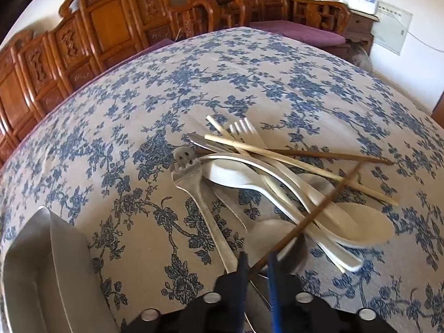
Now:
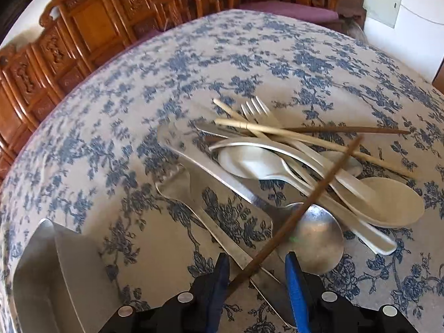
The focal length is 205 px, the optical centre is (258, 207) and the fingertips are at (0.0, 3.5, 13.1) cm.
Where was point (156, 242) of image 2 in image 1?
[139, 242]
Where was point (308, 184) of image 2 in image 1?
[283, 203]
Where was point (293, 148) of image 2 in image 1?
[273, 167]
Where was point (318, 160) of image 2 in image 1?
[295, 180]
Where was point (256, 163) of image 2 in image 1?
[237, 178]
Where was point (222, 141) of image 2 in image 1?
[210, 154]
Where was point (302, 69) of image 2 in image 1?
[295, 92]
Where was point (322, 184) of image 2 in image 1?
[296, 204]
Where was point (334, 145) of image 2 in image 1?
[314, 168]
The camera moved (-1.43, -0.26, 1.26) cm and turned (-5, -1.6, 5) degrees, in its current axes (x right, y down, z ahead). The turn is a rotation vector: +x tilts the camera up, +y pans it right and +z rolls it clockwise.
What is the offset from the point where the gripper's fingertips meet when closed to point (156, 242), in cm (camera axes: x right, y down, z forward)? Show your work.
In image 1: (139, 242)
Lens distortion: too large to triangulate
Depth ≈ 14.1 cm
Right of the camera ≈ -7.8 cm
Down from the camera ≈ 2.7 cm
Offset = (right, down, depth) − fingertips = (-7.8, 2.7, 14.1) − (0.0, 3.5, 13.1) = (-7.8, -0.8, 1.0) cm
Is that point where the fingertips would close? no
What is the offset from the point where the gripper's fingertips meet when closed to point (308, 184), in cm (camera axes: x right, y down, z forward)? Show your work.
In image 1: (283, 203)
Lens distortion: too large to triangulate
Depth ≈ 13.8 cm
Right of the camera = (x − centre x) × depth / focal length = (308 − 258) × 13.8 / 205 = 3.4 cm
Down from the camera = (y − centre y) × depth / focal length = (184 − 207) × 13.8 / 205 = -1.5 cm
Offset = (right, down, depth) − fingertips = (3.4, -1.5, 13.8) − (0.0, 3.5, 13.1) = (3.4, -5.0, 0.7) cm
Is that point where the fingertips would close? no
